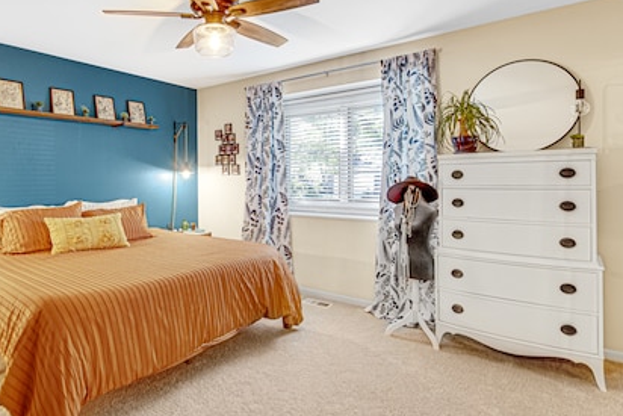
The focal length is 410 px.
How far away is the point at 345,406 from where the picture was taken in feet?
7.84

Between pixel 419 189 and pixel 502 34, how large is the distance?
1.34 metres

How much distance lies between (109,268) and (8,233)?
3.60 ft

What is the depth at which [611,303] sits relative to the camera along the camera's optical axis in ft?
10.3

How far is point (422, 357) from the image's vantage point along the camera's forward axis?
121 inches

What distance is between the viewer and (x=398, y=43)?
3.72m

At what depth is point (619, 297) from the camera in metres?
3.13

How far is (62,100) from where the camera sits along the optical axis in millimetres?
3645

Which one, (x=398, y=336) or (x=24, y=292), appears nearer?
(x=24, y=292)

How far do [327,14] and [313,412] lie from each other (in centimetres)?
259

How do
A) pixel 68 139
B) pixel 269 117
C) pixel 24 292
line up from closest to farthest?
pixel 24 292 < pixel 68 139 < pixel 269 117

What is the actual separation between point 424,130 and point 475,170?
2.38ft

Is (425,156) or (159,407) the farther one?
(425,156)

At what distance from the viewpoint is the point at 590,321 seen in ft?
8.97

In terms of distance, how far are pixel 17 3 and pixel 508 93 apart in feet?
11.8

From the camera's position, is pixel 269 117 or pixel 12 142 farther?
pixel 269 117

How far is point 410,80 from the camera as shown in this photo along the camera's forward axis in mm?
3617

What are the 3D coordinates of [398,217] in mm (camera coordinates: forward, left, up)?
(3594, -690, -61)

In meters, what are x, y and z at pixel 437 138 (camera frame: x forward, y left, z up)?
(3.59, -1.01, 0.59)

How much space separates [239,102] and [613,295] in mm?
3764

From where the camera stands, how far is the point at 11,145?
3.31 metres

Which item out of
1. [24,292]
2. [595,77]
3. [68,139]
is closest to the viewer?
[24,292]

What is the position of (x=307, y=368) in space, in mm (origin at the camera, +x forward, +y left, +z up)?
(2803, 49, -1041)
